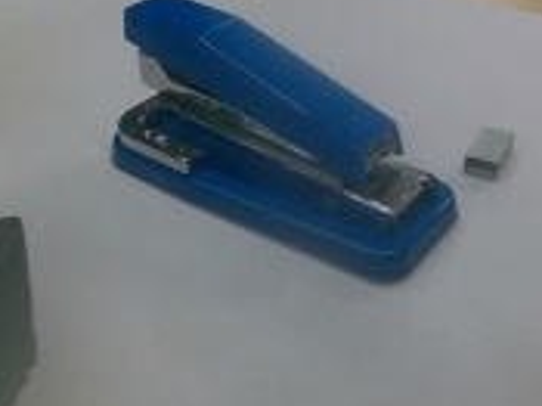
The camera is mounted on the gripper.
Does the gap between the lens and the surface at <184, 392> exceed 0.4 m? no
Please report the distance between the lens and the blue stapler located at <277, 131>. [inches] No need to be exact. 9 in
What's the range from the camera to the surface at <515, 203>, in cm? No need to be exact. 24 cm
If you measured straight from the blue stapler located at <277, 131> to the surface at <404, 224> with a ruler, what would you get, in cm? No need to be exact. 5 cm
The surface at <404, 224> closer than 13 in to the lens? yes
